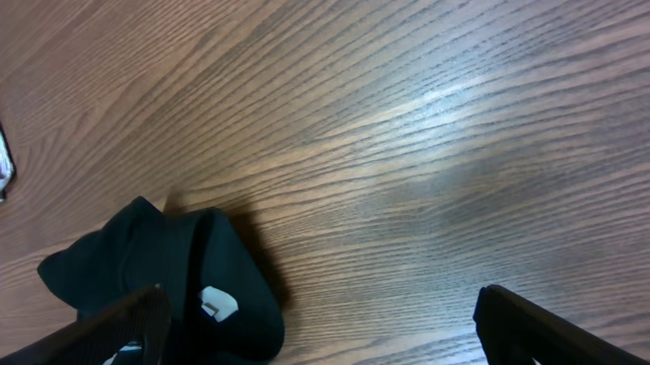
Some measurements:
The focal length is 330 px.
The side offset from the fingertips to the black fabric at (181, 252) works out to 11.5 centimeters to the left.
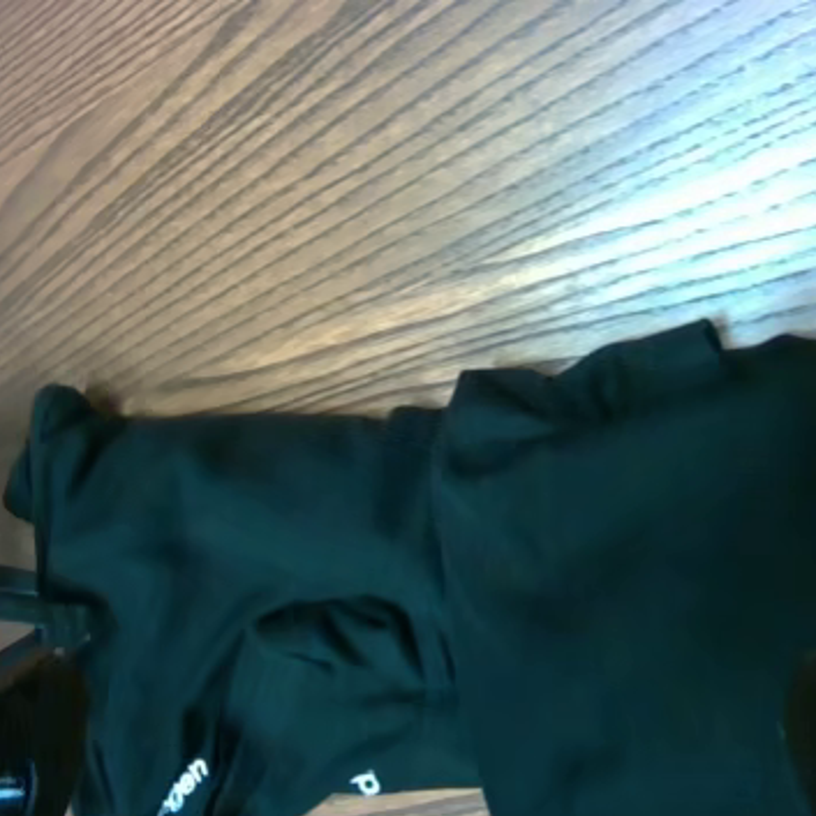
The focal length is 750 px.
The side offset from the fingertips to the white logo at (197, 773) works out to 9.3 centimeters to the left.
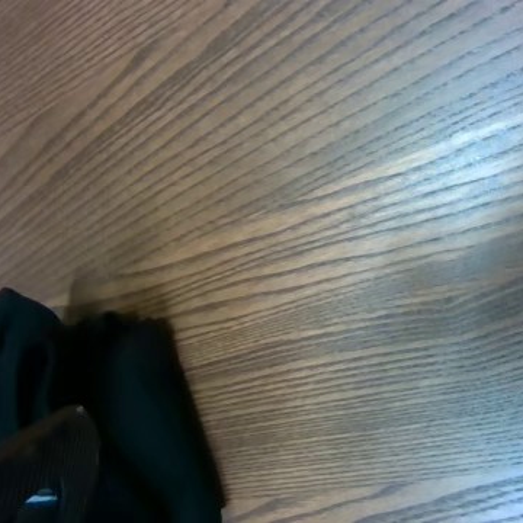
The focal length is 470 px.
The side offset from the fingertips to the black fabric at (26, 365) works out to 15.7 centimeters to the left.
